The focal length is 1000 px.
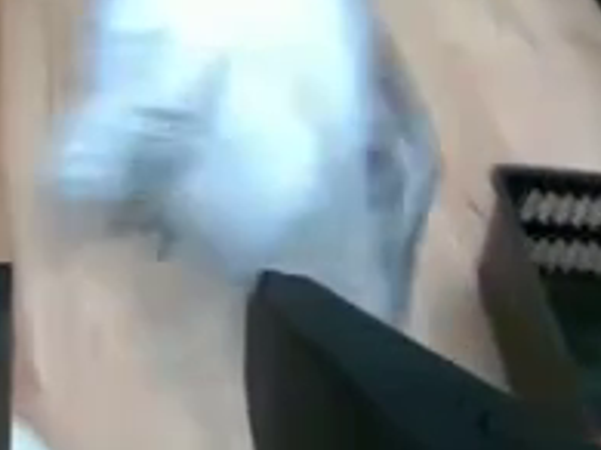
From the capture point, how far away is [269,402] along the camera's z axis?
99 mm

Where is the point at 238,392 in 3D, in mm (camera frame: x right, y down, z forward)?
(-24, 60, 370)

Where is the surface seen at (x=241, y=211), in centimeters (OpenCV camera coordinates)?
(-0.7, -0.2, 11.1)

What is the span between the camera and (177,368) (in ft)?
1.205

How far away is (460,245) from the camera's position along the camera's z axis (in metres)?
0.449

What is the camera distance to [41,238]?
1.254 feet

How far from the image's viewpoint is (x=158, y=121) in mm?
108

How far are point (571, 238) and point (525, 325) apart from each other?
6.1 cm

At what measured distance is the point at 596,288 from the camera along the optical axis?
1.482 ft

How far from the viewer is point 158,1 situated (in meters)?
0.114

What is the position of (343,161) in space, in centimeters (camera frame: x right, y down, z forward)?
(0.4, -0.7, 11.8)

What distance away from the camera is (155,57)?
4.34 inches

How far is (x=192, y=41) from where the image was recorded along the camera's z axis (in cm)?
11.2

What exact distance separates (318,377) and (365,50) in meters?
0.052
